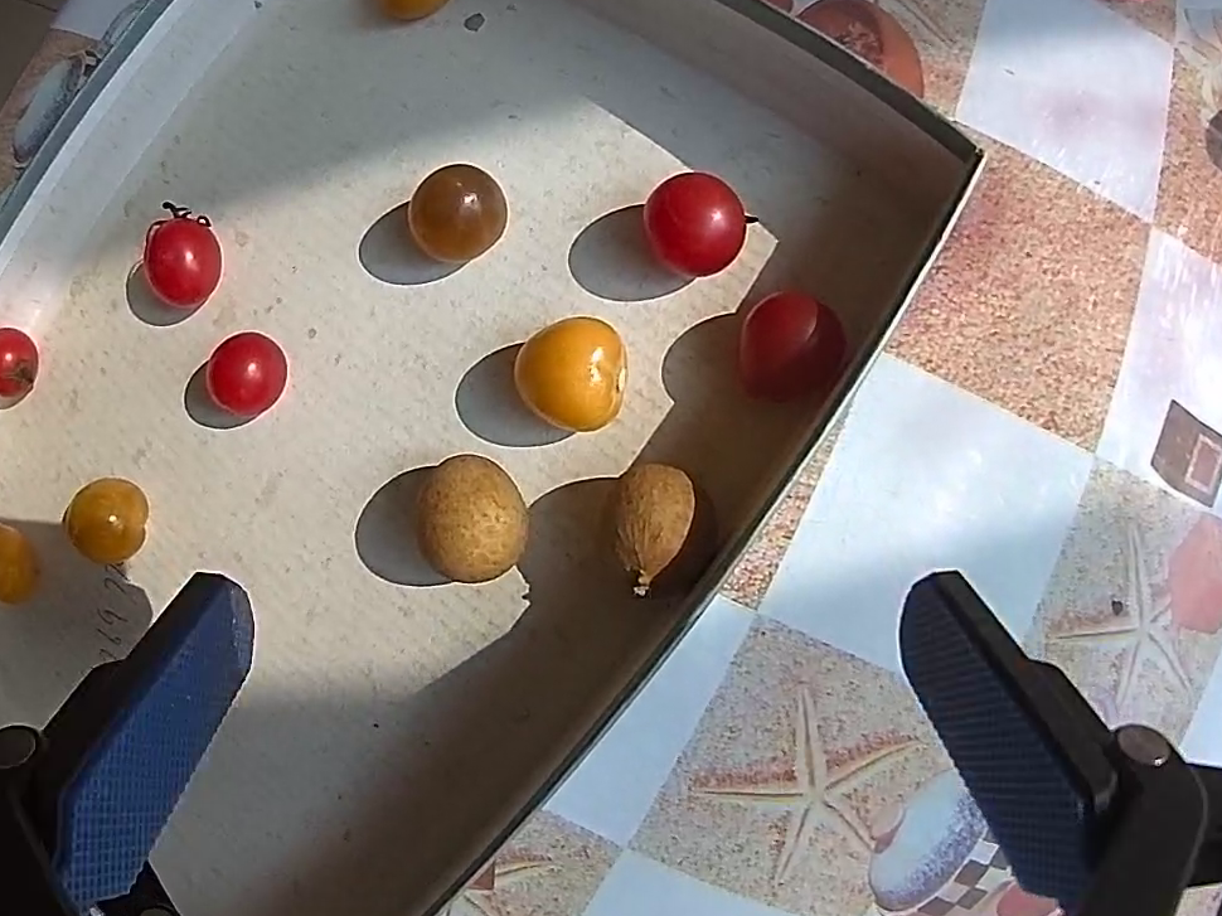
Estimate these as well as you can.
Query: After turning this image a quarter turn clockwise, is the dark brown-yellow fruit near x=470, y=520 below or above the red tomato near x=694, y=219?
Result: above
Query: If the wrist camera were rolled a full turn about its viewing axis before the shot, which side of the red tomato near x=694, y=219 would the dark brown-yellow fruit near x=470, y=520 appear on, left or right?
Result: left
